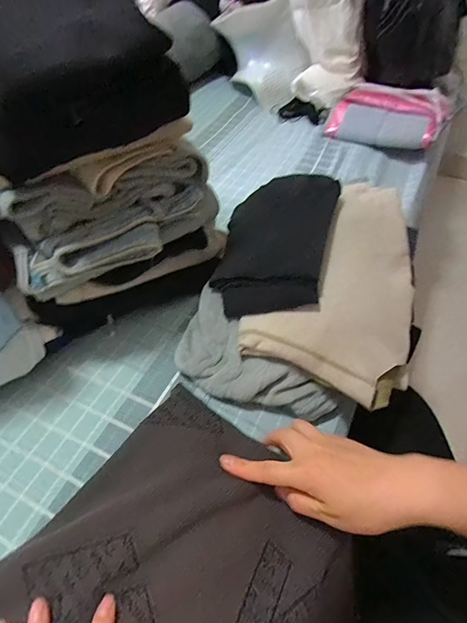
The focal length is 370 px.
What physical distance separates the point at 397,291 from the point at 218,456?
318mm

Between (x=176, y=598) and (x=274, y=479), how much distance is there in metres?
0.120

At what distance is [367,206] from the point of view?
57.2 centimetres

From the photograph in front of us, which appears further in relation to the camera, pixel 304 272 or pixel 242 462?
pixel 304 272

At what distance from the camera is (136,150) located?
1.436ft

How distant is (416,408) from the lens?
0.529 metres

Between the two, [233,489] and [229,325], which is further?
[229,325]

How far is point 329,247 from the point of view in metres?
0.494

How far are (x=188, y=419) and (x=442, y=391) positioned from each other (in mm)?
976

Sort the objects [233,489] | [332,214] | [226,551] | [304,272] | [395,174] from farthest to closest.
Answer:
[395,174]
[332,214]
[304,272]
[233,489]
[226,551]

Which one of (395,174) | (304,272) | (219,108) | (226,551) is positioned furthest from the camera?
(219,108)

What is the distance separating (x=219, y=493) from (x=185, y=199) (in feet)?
1.157

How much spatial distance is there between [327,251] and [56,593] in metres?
0.444

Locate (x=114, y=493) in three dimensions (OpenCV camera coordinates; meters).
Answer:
(-0.105, 0.160, 0.326)

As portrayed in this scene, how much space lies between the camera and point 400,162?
87.5cm

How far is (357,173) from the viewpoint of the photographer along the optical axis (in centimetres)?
80.0

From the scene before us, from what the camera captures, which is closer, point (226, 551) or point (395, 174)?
point (226, 551)

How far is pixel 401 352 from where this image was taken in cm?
44.6

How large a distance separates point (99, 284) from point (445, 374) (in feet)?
3.368

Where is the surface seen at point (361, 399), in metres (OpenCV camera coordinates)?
(0.145, 0.100, 0.419)

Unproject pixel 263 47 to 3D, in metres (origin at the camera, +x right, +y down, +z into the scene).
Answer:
(0.085, -0.757, 1.060)

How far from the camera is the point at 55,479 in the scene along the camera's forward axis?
396 mm

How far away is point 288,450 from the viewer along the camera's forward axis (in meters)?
0.361
